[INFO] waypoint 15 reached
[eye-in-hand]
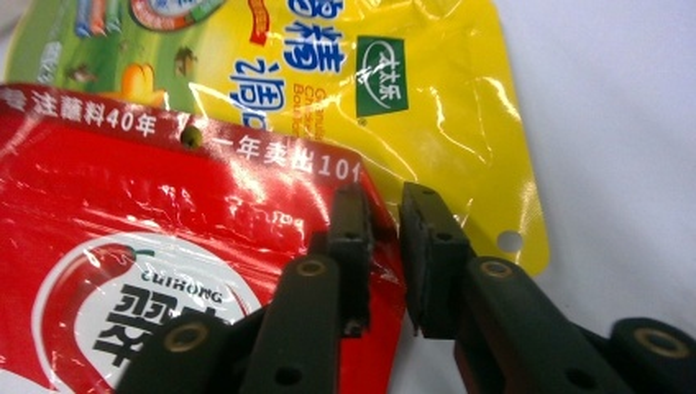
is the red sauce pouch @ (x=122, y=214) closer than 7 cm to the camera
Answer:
no
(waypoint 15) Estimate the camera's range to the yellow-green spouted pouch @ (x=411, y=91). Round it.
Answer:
The distance between the camera and the yellow-green spouted pouch @ (x=411, y=91) comes out to 13 cm.
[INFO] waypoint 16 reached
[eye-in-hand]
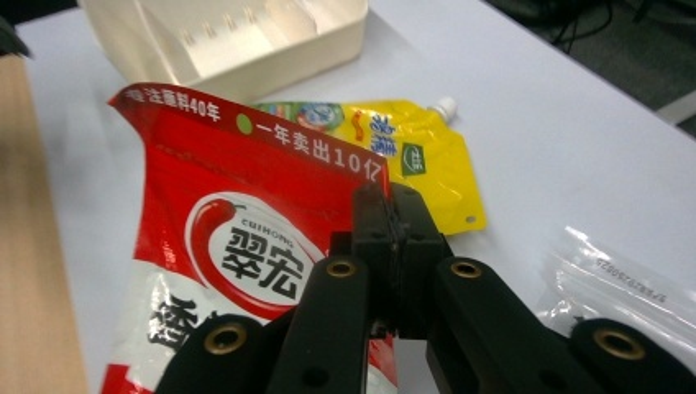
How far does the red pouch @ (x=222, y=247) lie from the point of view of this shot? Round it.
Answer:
The camera sees the red pouch @ (x=222, y=247) at a depth of 16 cm.
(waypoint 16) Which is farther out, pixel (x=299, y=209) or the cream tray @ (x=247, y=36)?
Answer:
Between pixel (x=299, y=209) and the cream tray @ (x=247, y=36), the greater distance from the camera belongs to the cream tray @ (x=247, y=36).
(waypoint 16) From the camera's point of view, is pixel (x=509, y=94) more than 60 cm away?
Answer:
no
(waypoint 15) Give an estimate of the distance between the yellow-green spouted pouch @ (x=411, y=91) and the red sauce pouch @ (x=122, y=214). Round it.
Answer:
In the real scene, the yellow-green spouted pouch @ (x=411, y=91) and the red sauce pouch @ (x=122, y=214) are separated by 11 cm, point to point.
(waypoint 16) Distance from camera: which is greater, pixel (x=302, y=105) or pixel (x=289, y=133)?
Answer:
Between pixel (x=302, y=105) and pixel (x=289, y=133), the more distant from the lens is pixel (x=302, y=105).
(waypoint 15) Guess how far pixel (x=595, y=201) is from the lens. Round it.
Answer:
The depth at pixel (x=595, y=201) is 12 cm.
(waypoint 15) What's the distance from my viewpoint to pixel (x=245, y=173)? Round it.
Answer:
Pixel (x=245, y=173) lies at roughly 12 cm from the camera.
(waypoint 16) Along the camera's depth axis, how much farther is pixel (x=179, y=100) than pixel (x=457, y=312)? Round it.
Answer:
Depth-wise, pixel (x=179, y=100) exceeds pixel (x=457, y=312) by 6 cm.
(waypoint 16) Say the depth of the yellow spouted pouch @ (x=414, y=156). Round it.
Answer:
The yellow spouted pouch @ (x=414, y=156) sits 29 cm from the camera.
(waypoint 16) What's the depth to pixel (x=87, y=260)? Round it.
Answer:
The camera is separated from pixel (x=87, y=260) by 27 cm.
